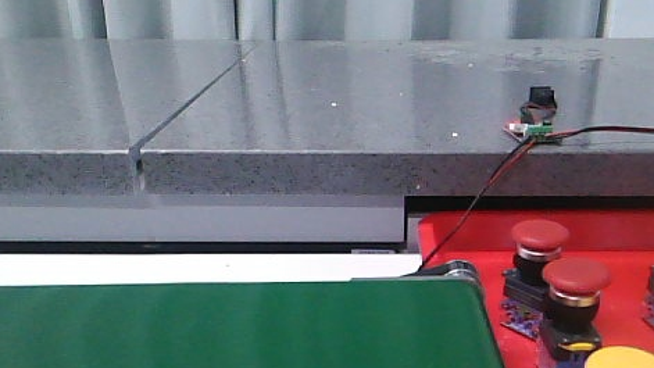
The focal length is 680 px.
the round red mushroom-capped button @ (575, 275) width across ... 3.7 cm.
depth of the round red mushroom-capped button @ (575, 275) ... 39.7 cm.
